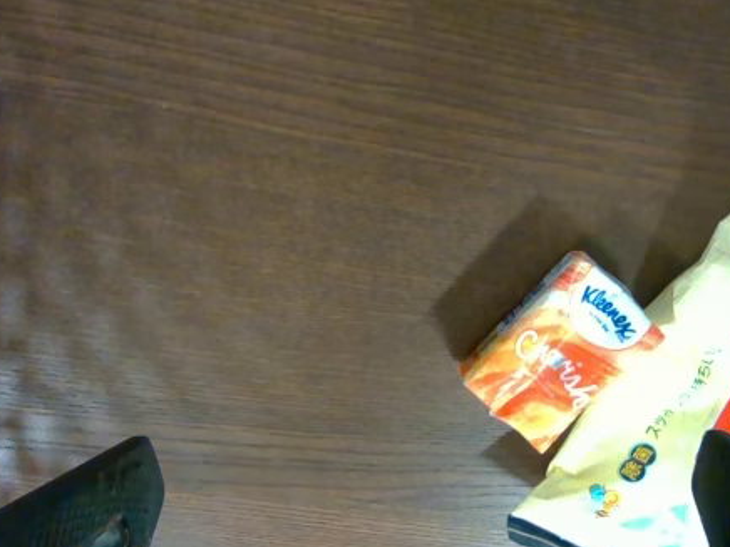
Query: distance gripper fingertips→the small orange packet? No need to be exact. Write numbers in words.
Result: One hundred forty millimetres.
